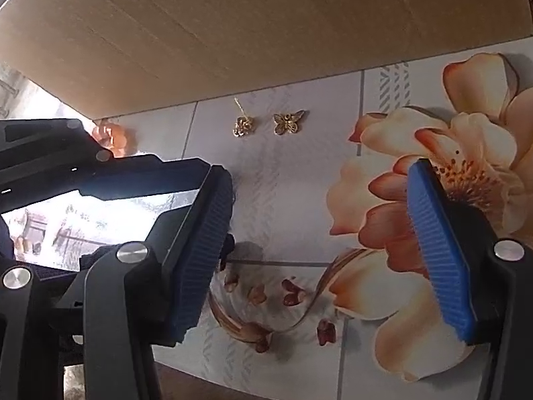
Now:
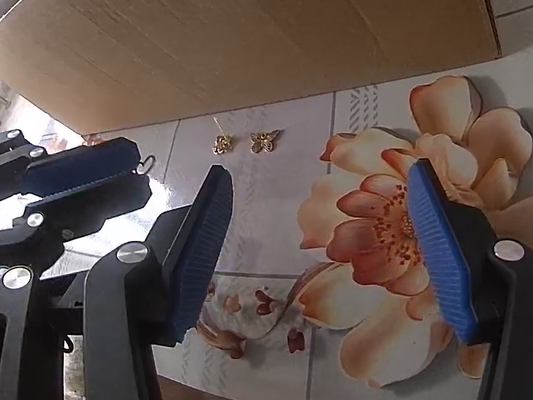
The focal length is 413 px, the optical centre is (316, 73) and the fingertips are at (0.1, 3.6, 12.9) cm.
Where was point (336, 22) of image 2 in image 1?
out of view
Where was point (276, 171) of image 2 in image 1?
[301, 154]
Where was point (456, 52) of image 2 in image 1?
[492, 28]
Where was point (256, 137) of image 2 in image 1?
[279, 118]
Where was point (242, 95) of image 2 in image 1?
[265, 75]
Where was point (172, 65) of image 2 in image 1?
[191, 44]
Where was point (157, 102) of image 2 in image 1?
[174, 83]
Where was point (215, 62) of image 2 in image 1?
[238, 41]
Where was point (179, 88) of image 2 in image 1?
[198, 69]
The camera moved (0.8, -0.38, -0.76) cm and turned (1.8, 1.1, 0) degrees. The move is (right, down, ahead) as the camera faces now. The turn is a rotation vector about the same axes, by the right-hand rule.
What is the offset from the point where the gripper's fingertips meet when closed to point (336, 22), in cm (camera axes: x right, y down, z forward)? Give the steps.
Match in image 1: out of view, so can't triangulate
Estimated depth ≈ 14.2 cm
Right of the camera = (x − centre x) × depth / focal length = (336 − 316) × 14.2 / 413 = 0.7 cm
Down from the camera = (y − centre y) × depth / focal length = (22 − 73) × 14.2 / 413 = -1.8 cm
Offset = (right, down, depth) − fingertips = (0.7, -1.8, 14.2) − (0.1, 3.6, 12.9) = (0.6, -5.4, 1.3) cm
Would closing now pinch that exact spot? no
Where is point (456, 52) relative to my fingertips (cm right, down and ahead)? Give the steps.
Match in image 1: (492, 28)
Lens distortion: too large to triangulate
Estimated depth ≈ 14.7 cm
Right of the camera ≈ 5.2 cm
Down from the camera ≈ -0.8 cm
Offset = (right, down, depth) − fingertips = (5.2, -0.8, 14.7) − (0.1, 3.6, 12.9) = (5.1, -4.4, 1.8) cm
Would closing now pinch that exact spot? no
